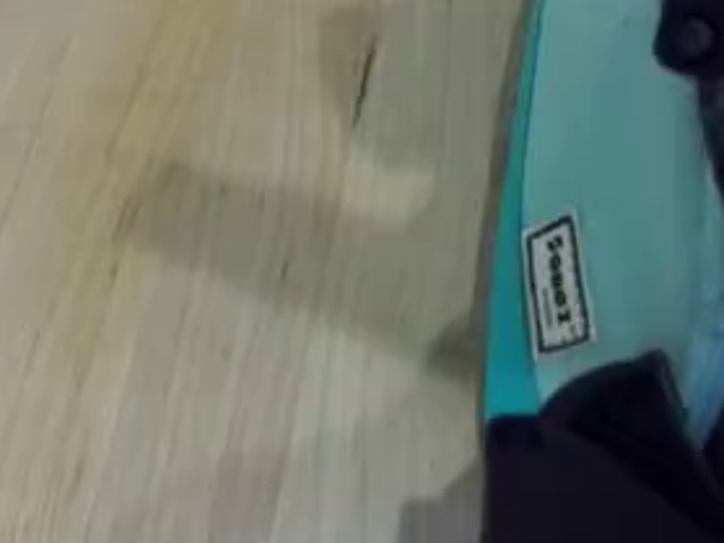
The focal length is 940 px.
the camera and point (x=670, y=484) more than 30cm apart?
no
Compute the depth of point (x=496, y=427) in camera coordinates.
15.8cm
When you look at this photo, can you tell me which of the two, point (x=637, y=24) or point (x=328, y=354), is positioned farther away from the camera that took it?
point (x=328, y=354)
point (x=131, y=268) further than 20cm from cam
yes
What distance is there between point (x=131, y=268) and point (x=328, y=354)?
6.2cm
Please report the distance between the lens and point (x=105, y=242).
28.1cm
